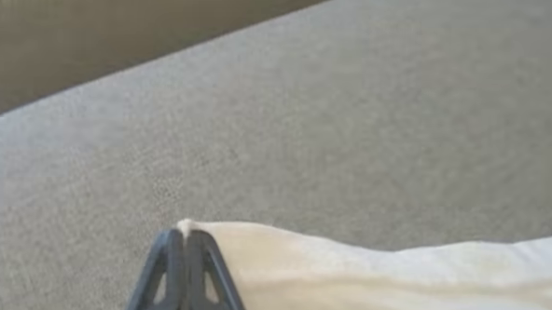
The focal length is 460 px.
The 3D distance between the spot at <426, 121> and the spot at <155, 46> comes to 7.8 inches.
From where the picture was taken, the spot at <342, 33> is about 8.7 inches away.
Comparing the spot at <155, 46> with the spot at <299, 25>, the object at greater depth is the spot at <155, 46>.
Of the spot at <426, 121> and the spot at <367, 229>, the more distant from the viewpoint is the spot at <426, 121>.
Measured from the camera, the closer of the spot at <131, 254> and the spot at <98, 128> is the spot at <131, 254>.
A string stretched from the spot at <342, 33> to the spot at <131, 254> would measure 5.5 inches.
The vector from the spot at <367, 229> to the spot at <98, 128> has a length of 4.2 inches.
